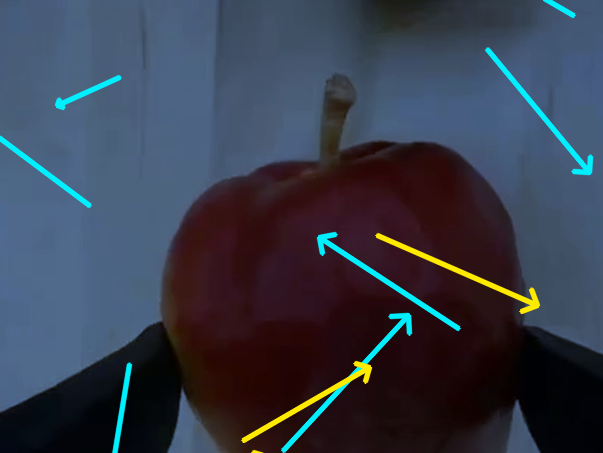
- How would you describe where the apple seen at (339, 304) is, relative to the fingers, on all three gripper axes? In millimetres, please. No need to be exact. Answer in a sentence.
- Move 5 millimetres to the left, 22 millimetres up and 25 millimetres back.
